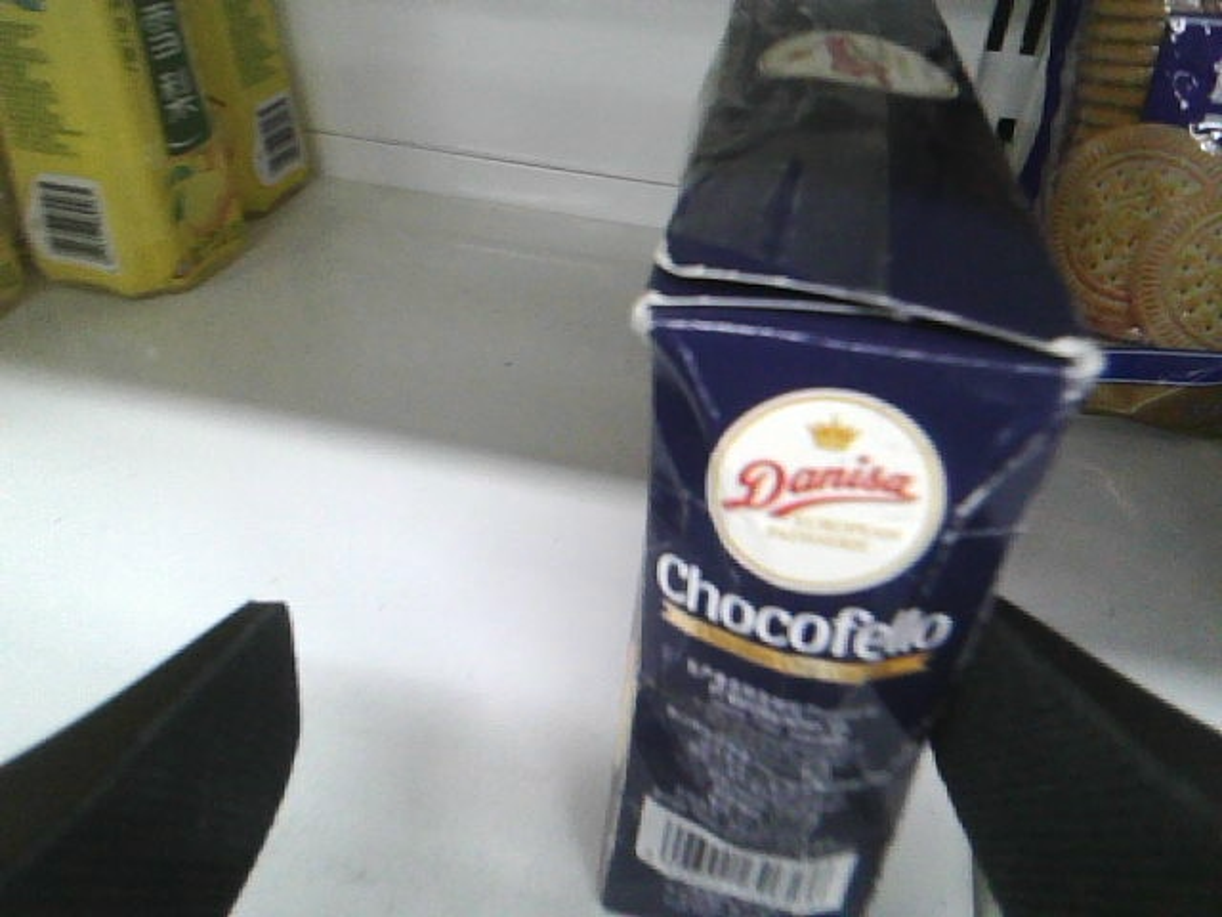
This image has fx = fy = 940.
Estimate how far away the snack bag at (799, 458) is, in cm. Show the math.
Real size ~ 3.9 cm
Opposite edges: (653, 450), (1042, 473)
Size in pixels = sqrt((1042 - 653)**2 + (473 - 450)**2) = 390 px
Distance = focal length * real size / size in pixels = 940 * 3.9 / 390 = 9.4 cm
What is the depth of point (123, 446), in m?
0.265
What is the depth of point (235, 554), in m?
0.232
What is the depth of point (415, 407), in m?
0.286
